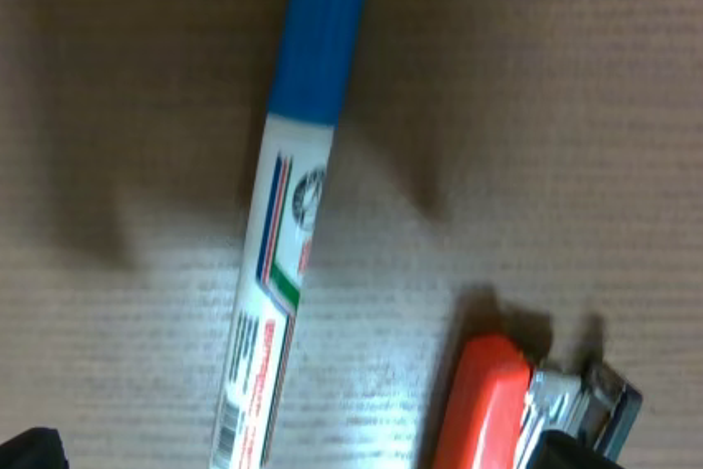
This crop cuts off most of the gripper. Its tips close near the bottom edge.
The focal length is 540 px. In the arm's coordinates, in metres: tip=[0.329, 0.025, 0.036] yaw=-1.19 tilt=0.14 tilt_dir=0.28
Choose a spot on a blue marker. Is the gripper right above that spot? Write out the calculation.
Blue marker: at (316, 48)
Spot straight below the gripper: (284, 368)
Offset right in the picture ≈ 0.006 m
Offset up in the picture ≈ 0.071 m
Picture right, in the arm's axes = (cos(yaw), sin(yaw)) = (cos(-1.19), sin(-1.19)) = (0.372, -0.928)
Picture up, in the arm's axes = (-sin(yaw), cos(yaw)) = (0.928, 0.372)
Move = offset right × picture right + offset up × picture up = 0.006 × (0.372, -0.928) + 0.071 × (0.928, 0.372) = (0.068, 0.021) m
Goal = tip + move = (0.329, 0.025) + (0.068, 0.021) = (0.397, 0.046) m
Length of the move = √(0.068² + 0.021²) = 0.071 m
Lined up (within 0.02 m)? 0.071 ≥ 0.02, so no
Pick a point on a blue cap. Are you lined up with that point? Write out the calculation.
Blue cap: at (320, 90)
Spot straight below the gripper: (284, 368)
Offset right in the picture ≈ 0.007 m
Offset up in the picture ≈ 0.063 m
Picture right, in the arm's axes = (cos(yaw), sin(yaw)) = (cos(-1.19), sin(-1.19)) = (0.372, -0.928)
Picture up, in the arm's axes = (-sin(yaw), cos(yaw)) = (0.928, 0.372)
Move = offset right × picture right + offset up × picture up = 0.007 × (0.372, -0.928) + 0.063 × (0.928, 0.372) = (0.061, 0.017) m
Goal = tip + move = (0.329, 0.025) + (0.061, 0.017) = (0.390, 0.042) m
Length of the move = √(0.061² + 0.017²) = 0.063 m
Lined up (within 0.02 m)? 0.063 ≥ 0.02, so no
